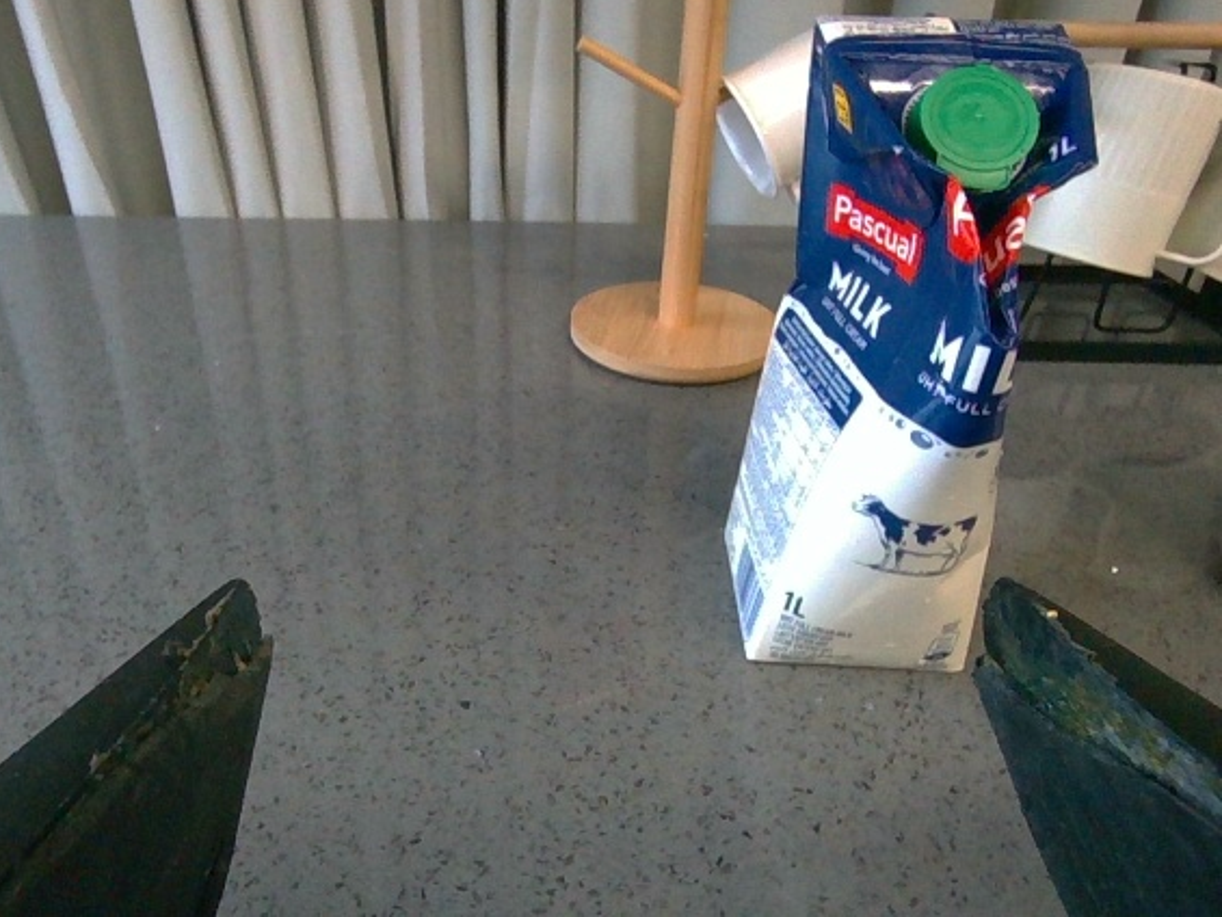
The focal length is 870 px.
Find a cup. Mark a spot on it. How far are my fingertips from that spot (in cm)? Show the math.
Where the fingertips would meet: at (606, 592), depth ≈ 10.2 cm
Cup: at (1114, 215), depth ≈ 44.1 cm
Forward = object depth - fingertip depth = 44.1 - 10.2 = 33.9 cm
Right of the fingertips ≈ 29.3 cm
Down from the fingertips ≈ -12.2 cm
Straight-line distance = sqrt(forward^2 + right^2 + down^2) = sqrt(33.9^2 + 29.3^2 + (-12.2)^2) = 46.4 cm
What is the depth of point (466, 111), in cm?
69.6
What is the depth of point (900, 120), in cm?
22.1
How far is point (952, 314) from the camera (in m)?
0.210
